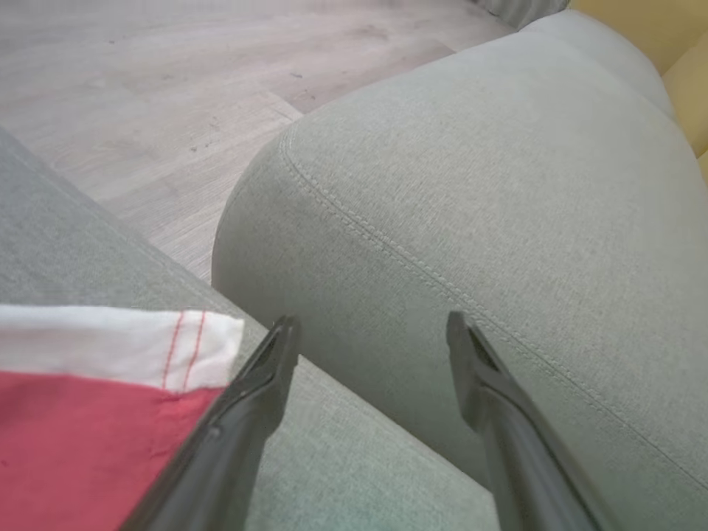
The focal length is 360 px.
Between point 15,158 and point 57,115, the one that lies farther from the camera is point 57,115.
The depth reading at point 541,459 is 5.8 centimeters.
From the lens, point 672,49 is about 169.9 centimeters away.
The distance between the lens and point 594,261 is 29.7 centimeters.
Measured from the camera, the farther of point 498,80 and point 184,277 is point 498,80.
